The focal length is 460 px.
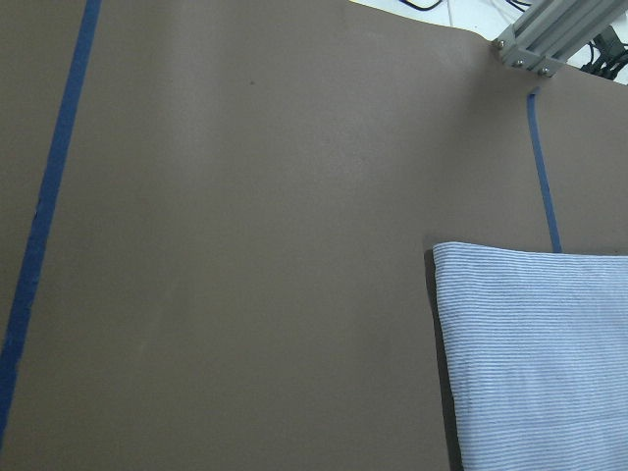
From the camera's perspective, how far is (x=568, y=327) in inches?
14.53

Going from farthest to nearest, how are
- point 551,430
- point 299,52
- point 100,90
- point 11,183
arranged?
point 299,52 > point 551,430 > point 100,90 > point 11,183

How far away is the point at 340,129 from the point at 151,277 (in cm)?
18.3

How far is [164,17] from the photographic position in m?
0.343

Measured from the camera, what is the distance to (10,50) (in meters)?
0.295

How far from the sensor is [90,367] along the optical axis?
25.0 centimetres

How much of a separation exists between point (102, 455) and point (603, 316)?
0.388 metres

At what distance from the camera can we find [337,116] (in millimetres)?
366

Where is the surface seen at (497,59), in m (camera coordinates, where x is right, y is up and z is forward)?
(0.182, 0.179, 0.456)

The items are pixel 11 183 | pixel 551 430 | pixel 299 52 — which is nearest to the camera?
pixel 11 183

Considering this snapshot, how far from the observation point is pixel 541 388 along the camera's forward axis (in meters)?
0.340

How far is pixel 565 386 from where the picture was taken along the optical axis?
348mm

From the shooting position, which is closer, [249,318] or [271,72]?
[249,318]

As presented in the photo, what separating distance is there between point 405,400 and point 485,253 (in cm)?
13.4

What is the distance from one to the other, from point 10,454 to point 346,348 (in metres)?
0.193

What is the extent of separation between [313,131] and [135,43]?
0.467 feet

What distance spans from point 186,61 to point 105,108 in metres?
0.071

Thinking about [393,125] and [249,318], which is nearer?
[249,318]

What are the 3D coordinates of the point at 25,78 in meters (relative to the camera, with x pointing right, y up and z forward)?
(-0.186, 0.103, 0.293)

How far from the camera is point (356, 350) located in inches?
11.98

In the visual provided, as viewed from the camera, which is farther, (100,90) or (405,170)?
(405,170)

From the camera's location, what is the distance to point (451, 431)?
1.013 feet

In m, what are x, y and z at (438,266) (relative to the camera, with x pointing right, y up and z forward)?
(0.093, -0.021, 0.345)
